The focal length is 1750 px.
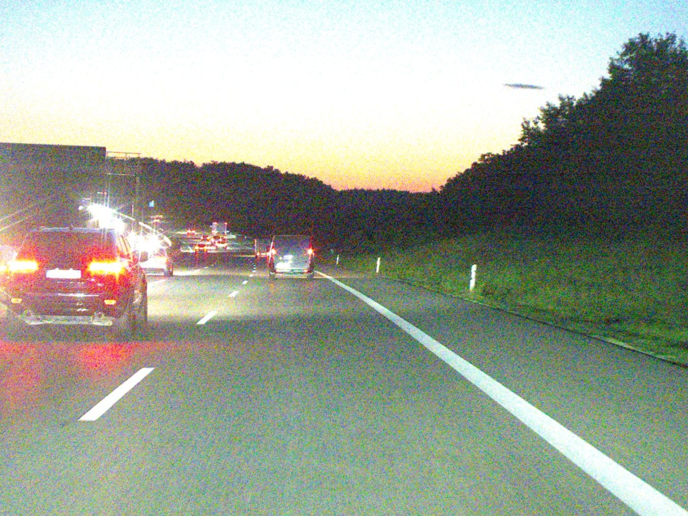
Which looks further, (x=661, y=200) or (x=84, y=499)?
(x=661, y=200)

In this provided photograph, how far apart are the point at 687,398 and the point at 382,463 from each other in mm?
6412

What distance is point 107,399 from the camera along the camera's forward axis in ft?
55.3

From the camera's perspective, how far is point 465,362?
73.9ft

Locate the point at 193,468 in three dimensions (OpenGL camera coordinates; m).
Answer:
(-1.03, -1.44, -12.00)

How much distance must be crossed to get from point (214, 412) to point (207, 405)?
670 millimetres

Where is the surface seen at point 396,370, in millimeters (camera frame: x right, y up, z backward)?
(632, -1340, -20964)

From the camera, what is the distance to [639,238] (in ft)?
194

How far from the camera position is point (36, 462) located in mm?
12112

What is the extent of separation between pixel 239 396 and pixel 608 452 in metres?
5.17

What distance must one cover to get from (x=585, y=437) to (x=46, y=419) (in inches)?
178

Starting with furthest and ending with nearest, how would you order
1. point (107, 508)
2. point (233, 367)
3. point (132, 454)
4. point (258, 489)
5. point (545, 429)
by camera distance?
point (233, 367)
point (545, 429)
point (132, 454)
point (258, 489)
point (107, 508)

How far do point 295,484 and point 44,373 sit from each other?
30.8 ft

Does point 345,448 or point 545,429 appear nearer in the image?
point 345,448

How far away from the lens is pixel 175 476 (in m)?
11.4

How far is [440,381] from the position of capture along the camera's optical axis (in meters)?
19.5

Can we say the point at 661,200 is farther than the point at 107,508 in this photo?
Yes

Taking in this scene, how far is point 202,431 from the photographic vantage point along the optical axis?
46.3 ft

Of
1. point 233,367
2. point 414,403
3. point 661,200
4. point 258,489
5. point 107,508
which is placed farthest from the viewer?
point 661,200

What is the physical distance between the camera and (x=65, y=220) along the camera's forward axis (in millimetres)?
24564

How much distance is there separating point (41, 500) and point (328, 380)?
921 centimetres

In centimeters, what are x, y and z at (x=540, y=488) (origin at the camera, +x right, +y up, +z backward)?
(125, -145, -1115)

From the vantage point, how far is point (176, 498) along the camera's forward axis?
34.2 feet
